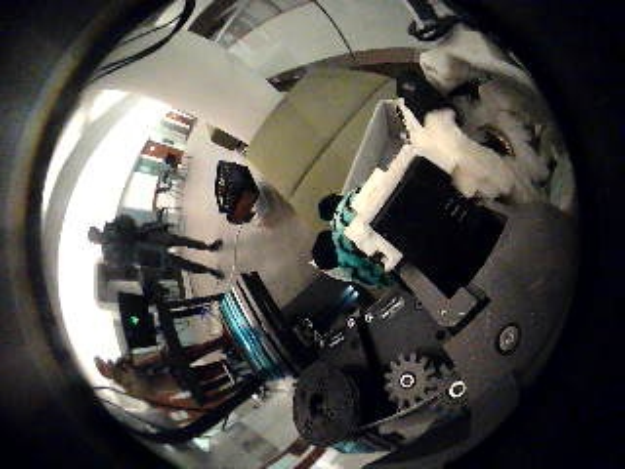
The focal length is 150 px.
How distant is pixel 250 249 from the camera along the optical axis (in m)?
1.425

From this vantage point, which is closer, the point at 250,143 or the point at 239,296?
the point at 239,296

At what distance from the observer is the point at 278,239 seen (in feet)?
4.055

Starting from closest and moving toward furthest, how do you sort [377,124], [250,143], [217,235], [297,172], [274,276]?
[377,124] → [297,172] → [250,143] → [274,276] → [217,235]

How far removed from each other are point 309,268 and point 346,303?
2.253ft

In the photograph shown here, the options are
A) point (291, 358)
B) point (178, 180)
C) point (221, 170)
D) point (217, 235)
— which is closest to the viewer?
point (291, 358)

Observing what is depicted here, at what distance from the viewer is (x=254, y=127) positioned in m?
1.024

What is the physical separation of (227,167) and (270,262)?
34.36 inches

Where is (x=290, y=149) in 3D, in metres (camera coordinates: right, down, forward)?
(-0.092, -0.387, 0.644)

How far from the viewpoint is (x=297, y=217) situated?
1.143 m

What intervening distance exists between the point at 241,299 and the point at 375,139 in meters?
0.500

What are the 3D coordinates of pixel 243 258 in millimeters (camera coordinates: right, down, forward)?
(-714, 307, 1489)

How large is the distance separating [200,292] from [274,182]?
9.289 ft

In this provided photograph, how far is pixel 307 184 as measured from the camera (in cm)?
57.4

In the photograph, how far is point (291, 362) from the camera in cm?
21.2

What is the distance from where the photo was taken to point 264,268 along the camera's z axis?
1300 millimetres

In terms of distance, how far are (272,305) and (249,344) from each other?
0.397ft

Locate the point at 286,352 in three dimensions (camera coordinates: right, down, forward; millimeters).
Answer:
(-43, 229, 222)

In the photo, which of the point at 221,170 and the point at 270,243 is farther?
the point at 270,243

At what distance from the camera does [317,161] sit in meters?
0.556

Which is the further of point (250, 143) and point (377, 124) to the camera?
point (250, 143)

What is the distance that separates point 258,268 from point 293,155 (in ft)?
3.575

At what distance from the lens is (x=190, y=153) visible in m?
3.978
